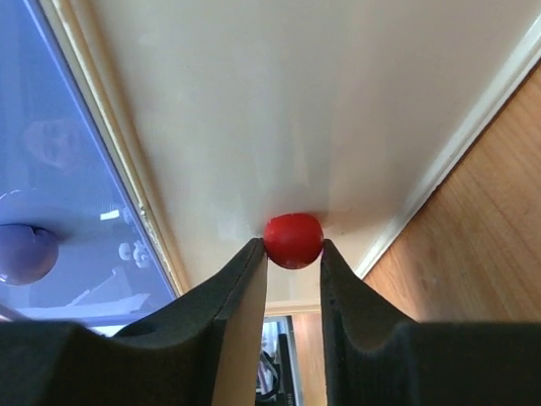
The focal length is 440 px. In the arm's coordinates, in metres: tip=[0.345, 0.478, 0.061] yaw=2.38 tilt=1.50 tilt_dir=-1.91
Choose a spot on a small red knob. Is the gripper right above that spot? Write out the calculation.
Small red knob: at (292, 230)
Going straight down, the gripper lands at: (291, 249)
Gap right in the picture ≈ 0.021 m
Gap up in the picture ≈ 0.003 m
Picture right, in the arm's axes = (cos(yaw), sin(yaw)) = (cos(2.38), sin(2.38)) = (-0.724, 0.690)
Picture up, in the arm's axes = (-sin(yaw), cos(yaw)) = (-0.690, -0.724)
Move = gap right × picture right + gap up × picture up = 0.021 × (-0.724, 0.690) + 0.003 × (-0.690, -0.724) = (-0.017, 0.012) m
Target = tip + move = (0.345, 0.478) + (-0.017, 0.012) = (0.328, 0.490) m
Distance to move = √((-0.017)² + 0.012²) = 0.021 m
Lined up (within 0.02 m)? 0.021 ≥ 0.02, so no
